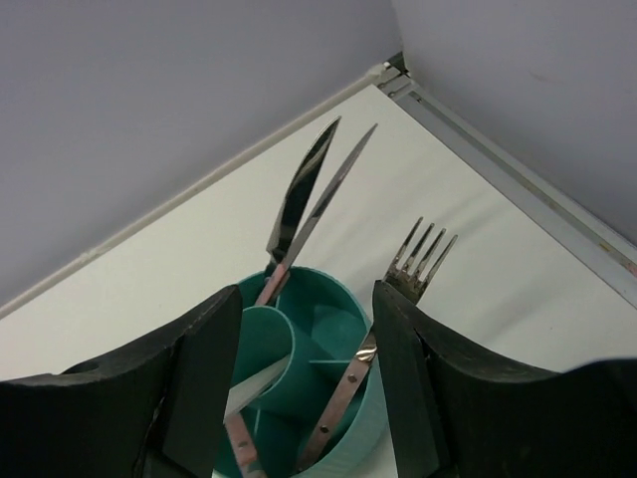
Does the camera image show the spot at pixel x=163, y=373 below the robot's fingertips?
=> yes
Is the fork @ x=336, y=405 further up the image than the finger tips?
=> no
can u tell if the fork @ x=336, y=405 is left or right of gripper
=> right
